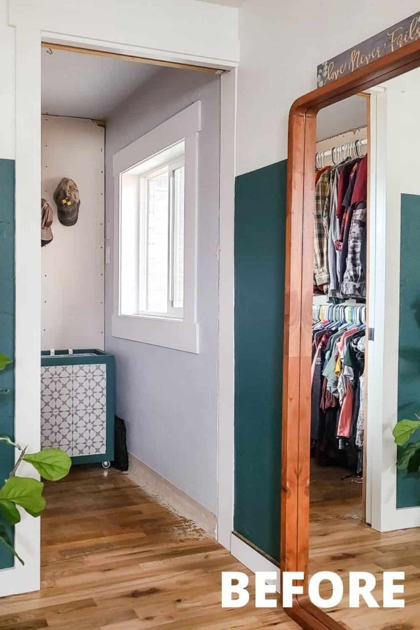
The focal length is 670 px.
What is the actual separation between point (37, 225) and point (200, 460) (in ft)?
4.67

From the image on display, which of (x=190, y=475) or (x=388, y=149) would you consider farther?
(x=190, y=475)

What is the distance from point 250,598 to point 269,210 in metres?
1.47

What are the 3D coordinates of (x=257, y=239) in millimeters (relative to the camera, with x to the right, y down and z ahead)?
(192, -305, 2713)

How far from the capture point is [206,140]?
10.6ft

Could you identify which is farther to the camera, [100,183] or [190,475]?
[100,183]

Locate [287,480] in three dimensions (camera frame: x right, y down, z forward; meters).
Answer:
(0.28, 0.59, 2.38)

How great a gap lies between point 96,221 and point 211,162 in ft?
5.98

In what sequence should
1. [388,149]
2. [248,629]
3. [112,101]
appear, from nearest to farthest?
[388,149] → [248,629] → [112,101]

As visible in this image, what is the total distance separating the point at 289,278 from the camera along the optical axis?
2.38m

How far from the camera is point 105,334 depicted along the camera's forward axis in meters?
4.81

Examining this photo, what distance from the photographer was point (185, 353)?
3.46 m

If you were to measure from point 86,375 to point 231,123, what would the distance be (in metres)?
2.02

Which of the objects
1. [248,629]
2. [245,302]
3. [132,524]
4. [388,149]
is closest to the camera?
[388,149]

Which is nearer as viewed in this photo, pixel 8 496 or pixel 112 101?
pixel 8 496

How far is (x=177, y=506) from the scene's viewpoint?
11.6 ft

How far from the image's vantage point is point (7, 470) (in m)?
2.52

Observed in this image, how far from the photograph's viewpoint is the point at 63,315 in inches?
185

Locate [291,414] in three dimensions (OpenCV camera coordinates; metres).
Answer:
(0.29, 0.36, 2.39)

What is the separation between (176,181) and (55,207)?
3.61ft

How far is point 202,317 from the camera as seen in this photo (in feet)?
10.7

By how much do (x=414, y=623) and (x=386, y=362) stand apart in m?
0.72

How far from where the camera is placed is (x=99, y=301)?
4824 millimetres
